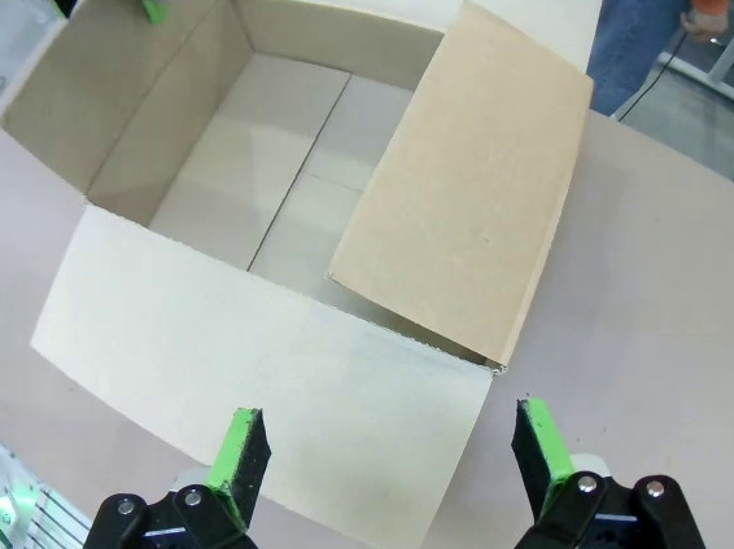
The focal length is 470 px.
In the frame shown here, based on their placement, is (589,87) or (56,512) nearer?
(589,87)

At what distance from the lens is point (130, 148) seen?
14.47 inches

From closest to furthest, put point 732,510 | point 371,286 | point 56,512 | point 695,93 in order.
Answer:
point 371,286 < point 732,510 < point 56,512 < point 695,93

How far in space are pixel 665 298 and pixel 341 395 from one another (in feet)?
1.022

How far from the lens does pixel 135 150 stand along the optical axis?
0.376m

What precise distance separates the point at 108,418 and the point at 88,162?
9.38 inches

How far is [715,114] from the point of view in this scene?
4.487 feet

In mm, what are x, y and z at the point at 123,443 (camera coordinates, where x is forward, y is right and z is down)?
(380, -229, 158)

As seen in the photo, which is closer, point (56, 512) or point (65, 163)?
point (65, 163)

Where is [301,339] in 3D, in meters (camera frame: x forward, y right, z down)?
(0.292, -0.041, 0.041)

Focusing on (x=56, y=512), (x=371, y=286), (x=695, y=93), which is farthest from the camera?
(x=695, y=93)

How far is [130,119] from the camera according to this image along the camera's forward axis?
35.2cm

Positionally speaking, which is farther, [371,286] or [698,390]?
[698,390]

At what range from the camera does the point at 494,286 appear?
0.911 ft

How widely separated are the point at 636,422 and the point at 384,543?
9.65 inches

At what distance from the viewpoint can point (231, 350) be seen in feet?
0.965

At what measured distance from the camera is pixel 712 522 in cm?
31.0

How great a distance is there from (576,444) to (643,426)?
0.221ft

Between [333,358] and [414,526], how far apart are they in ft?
0.382

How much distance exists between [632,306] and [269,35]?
44.9 cm

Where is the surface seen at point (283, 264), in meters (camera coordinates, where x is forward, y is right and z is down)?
(0.411, -0.074, -0.009)

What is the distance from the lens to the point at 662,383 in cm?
35.4

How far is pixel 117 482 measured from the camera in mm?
370
